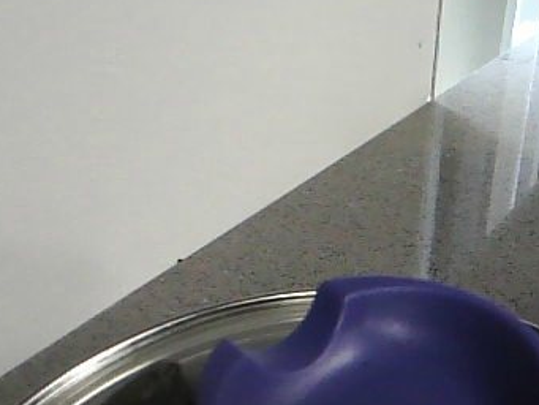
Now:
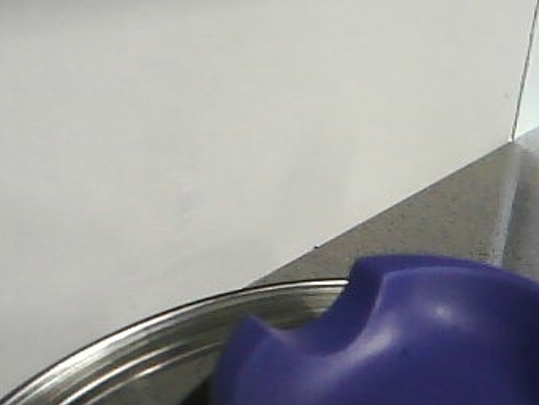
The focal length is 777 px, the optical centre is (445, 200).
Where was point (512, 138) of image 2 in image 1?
[432, 97]
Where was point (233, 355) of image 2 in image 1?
on the gripper
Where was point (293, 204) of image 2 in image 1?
[136, 206]
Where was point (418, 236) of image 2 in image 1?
[321, 230]
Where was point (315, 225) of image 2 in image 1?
[176, 230]
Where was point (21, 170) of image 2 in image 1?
out of view
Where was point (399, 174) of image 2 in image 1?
[290, 152]
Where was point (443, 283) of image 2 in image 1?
moved
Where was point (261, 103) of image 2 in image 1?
[56, 62]
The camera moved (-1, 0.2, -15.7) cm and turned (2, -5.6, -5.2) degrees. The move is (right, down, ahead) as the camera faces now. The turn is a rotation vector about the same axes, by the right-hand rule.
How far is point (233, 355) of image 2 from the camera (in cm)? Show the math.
Match in image 1: it moves with the camera, so can't triangulate
Estimated depth ~ 10.3 cm
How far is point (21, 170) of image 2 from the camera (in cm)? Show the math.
Match in image 1: out of view, so can't triangulate
Estimated depth ~ 40.4 cm
